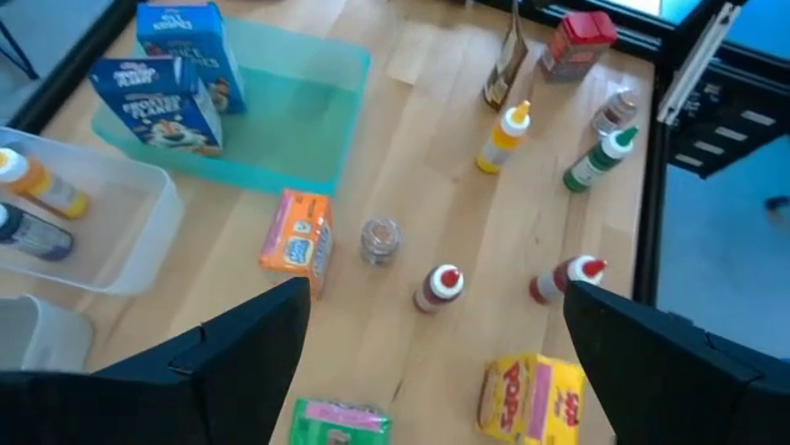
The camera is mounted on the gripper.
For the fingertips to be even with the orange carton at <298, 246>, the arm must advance 0.20 m.
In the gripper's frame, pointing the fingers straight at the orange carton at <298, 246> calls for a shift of 0.09 m to the left and 0.07 m down.
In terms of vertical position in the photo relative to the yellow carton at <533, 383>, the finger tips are further up.
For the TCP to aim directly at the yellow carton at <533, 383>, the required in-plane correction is 0.09 m to the right and 0.16 m down.
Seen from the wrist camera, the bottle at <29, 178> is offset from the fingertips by 0.34 m to the left.
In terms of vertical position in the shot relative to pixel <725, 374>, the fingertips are further up.
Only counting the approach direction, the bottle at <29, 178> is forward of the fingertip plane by 0.25 m.
